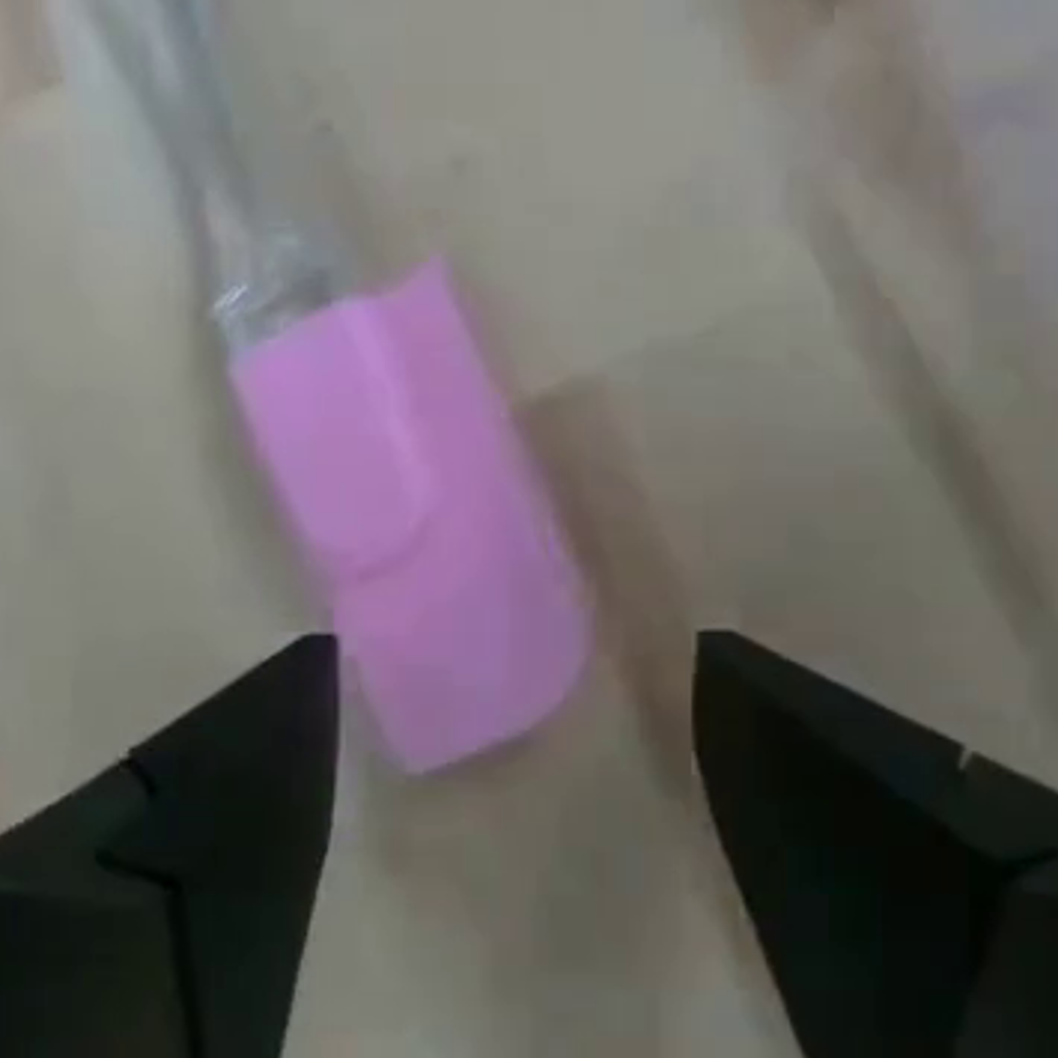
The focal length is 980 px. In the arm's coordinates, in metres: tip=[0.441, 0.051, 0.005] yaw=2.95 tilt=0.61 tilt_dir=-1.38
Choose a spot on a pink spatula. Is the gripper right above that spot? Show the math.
Pink spatula: pixel (412, 555)
Spot straight below the gripper: (562, 690)
Error right in the image: about -0.019 m
Error up in the image: about 0.017 m
Image right, in the arm's axes = (cos(yaw), sin(yaw)) = (cos(2.95), sin(2.95)) = (-0.982, 0.190)
Image up, in the arm's axes = (-sin(yaw), cos(yaw)) = (-0.190, -0.982)
Move = error right * image right + error up * image up = -0.019 * (-0.982, 0.190) + 0.017 * (-0.190, -0.982) = (0.015, -0.020) m
Target = tip + move = (0.441, 0.051) + (0.015, -0.020) = (0.456, 0.031) m
Distance to move = sqrt(0.015^2 + (-0.020)^2) = 0.025 m
Lined up (within 0.02 m)? 0.025 >= 0.02, so no
